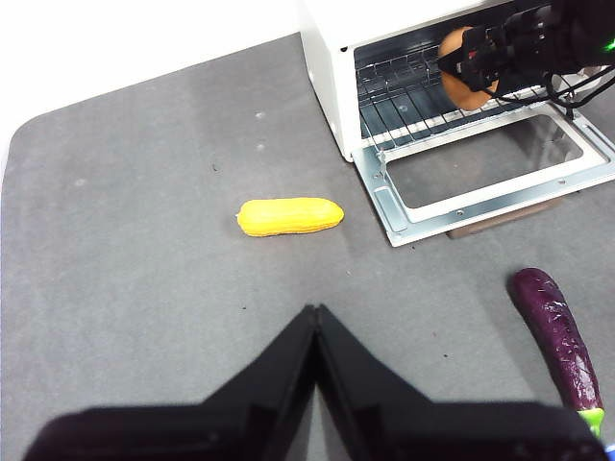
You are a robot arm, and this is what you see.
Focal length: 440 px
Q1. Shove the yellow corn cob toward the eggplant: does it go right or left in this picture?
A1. right

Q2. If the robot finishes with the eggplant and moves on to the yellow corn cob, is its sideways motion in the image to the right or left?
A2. left

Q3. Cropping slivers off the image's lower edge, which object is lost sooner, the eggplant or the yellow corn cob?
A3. the eggplant

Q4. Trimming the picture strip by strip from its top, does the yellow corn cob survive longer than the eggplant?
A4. no

